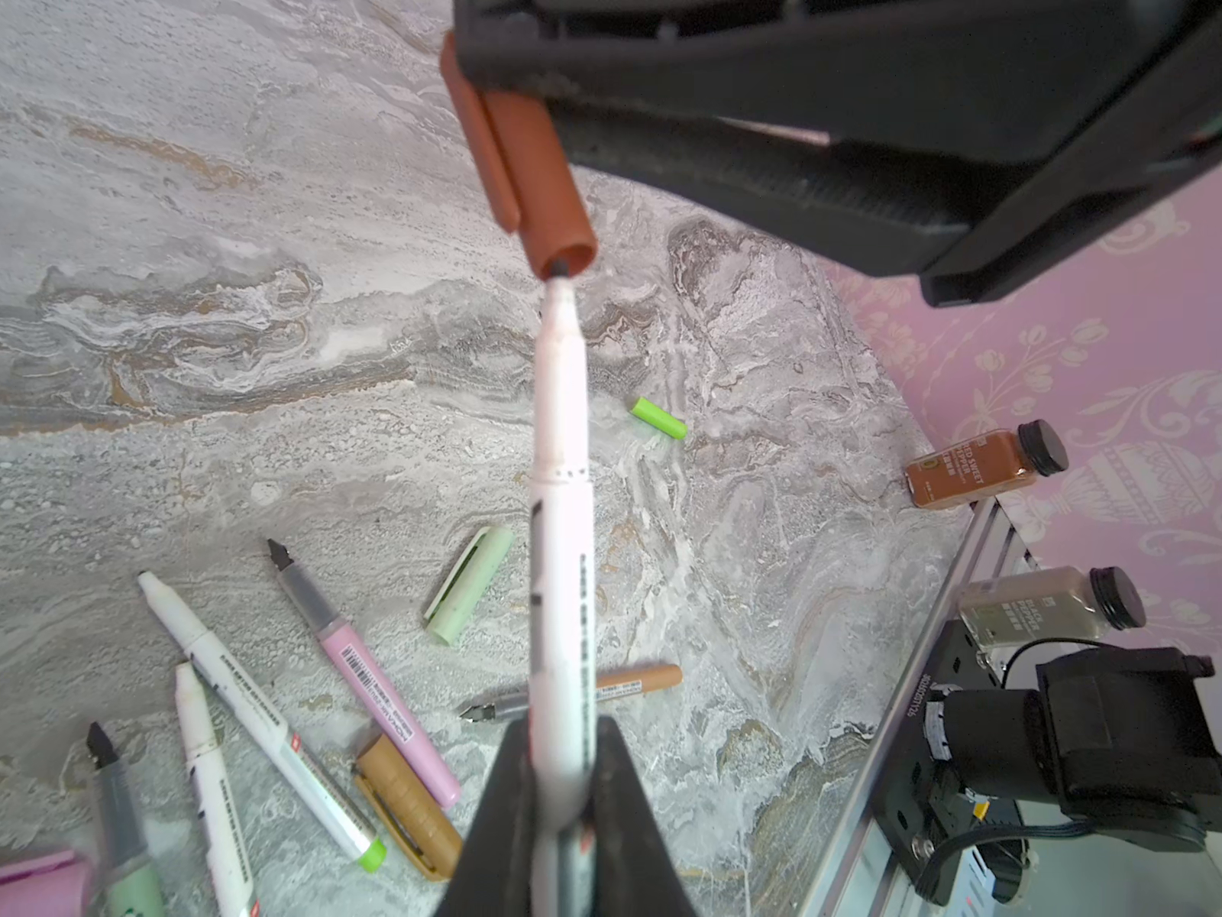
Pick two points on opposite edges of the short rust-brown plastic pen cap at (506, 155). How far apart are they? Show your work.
Real size ≈ 1.3 cm
Opposite edges: (477, 167), (557, 136)
Apparent size = sqrt((557 - 477)^2 + (167 - 136)^2) = 86 px
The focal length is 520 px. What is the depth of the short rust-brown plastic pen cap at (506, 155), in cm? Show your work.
Distance = focal length * real size / apparent size = 520 * 1.3 / 86 = 7.9 cm
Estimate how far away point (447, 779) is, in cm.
20.8
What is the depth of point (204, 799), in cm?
16.9
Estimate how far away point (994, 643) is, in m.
0.44
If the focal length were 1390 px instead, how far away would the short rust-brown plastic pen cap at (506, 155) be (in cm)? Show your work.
Distance = focal length * real size / apparent size = 1390 * 1.3 / 86 = 21.0 cm
